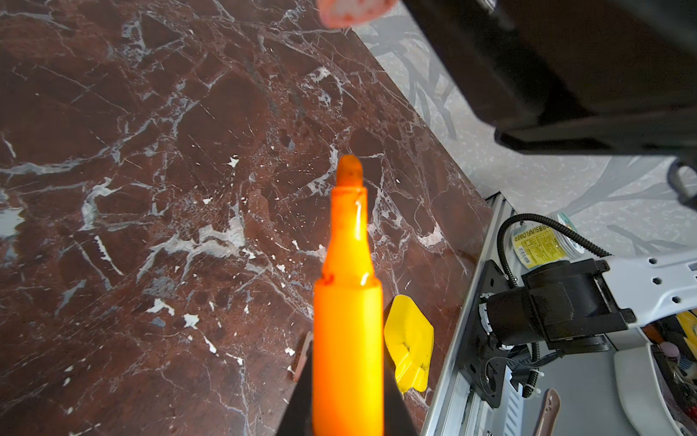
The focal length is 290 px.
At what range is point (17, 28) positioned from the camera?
22.4 centimetres

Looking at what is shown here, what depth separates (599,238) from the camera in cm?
60.2

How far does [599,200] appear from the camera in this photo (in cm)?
56.6

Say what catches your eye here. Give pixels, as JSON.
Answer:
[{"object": "orange pen", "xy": [348, 325]}]

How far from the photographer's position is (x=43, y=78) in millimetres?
222

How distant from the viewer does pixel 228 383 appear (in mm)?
216

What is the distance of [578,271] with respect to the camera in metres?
0.305

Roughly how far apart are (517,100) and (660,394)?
0.714 meters

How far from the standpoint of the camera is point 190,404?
19.9 cm

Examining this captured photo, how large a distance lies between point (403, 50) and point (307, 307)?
55.2 cm

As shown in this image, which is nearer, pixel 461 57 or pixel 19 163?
pixel 461 57

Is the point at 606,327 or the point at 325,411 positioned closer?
the point at 325,411

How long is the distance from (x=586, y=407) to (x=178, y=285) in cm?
60.8

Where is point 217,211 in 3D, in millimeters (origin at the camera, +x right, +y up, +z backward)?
(-118, 6, -259)

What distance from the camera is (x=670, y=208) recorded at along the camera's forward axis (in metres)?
0.525

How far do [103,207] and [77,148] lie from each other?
5.0 centimetres

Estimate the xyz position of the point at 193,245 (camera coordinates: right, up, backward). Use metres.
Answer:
(-0.126, -0.020, -0.238)

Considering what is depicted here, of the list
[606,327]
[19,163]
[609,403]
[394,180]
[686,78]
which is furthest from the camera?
[609,403]
